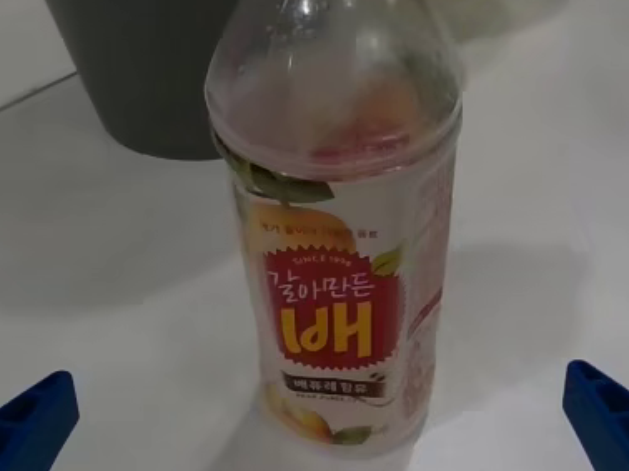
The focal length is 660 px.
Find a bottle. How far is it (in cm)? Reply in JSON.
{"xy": [336, 110], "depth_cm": 14.9}
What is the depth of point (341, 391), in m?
0.219
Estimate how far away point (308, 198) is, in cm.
16.2
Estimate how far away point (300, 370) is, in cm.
21.6
